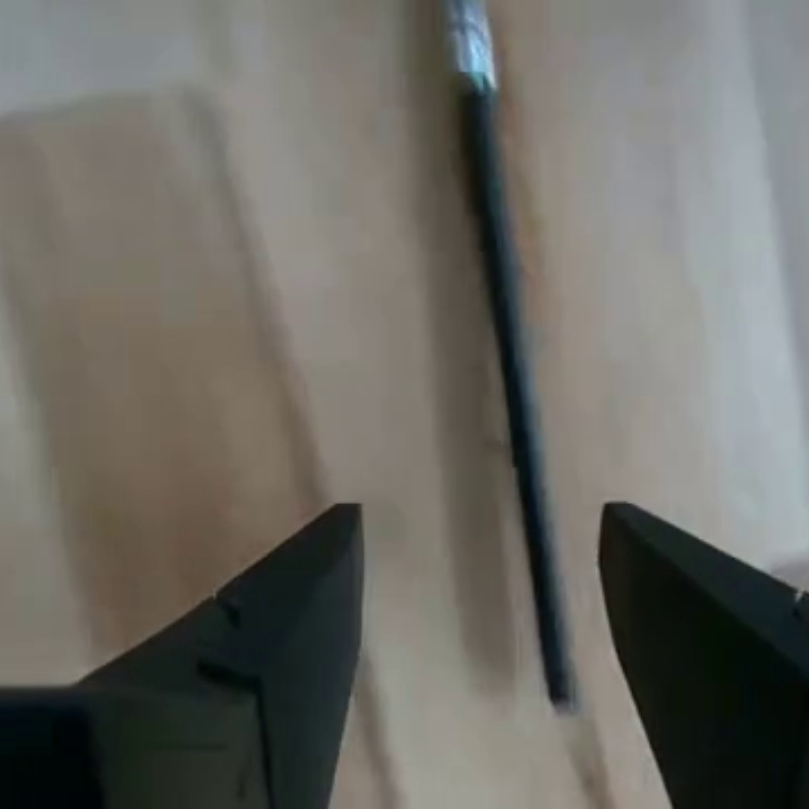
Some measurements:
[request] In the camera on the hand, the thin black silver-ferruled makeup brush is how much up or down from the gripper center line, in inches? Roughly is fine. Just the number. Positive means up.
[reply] +1
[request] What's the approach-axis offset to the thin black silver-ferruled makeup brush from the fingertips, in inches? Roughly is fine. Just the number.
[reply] 1
